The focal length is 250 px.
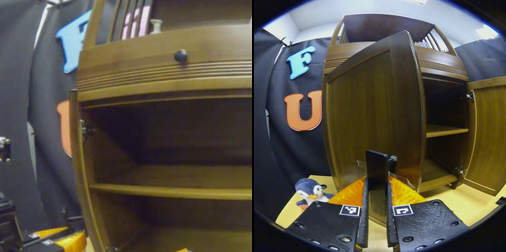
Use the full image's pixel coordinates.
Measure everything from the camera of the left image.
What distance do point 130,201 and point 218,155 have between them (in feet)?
1.175

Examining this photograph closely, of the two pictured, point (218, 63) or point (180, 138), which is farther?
point (180, 138)

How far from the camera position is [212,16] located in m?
0.846

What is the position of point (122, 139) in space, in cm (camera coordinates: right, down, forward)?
(-1.1, 4.7, 79.7)

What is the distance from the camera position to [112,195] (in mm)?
710

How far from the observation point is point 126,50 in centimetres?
53.5

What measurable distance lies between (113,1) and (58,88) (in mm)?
544

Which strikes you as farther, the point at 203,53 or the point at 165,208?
the point at 165,208

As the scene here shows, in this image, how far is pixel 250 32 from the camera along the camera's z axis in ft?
1.307

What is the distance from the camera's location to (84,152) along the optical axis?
622mm

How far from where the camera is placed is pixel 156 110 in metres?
0.891

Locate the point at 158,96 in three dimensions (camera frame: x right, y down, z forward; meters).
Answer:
(0.065, -0.067, 0.494)

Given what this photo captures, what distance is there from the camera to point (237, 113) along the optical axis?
75.1 cm

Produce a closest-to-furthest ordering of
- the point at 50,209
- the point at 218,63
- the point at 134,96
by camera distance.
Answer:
the point at 218,63, the point at 134,96, the point at 50,209

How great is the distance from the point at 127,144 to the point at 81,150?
24.5cm

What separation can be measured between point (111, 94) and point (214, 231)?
2.124 feet

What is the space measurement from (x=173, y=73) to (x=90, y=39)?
0.298m

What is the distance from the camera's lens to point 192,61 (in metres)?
0.452

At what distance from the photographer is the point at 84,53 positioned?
0.598 m

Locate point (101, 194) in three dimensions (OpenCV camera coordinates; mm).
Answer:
(-81, 207, 664)

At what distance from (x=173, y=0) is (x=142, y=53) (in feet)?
2.040

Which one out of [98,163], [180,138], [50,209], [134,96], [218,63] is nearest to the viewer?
[218,63]

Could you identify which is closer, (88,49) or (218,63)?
(218,63)
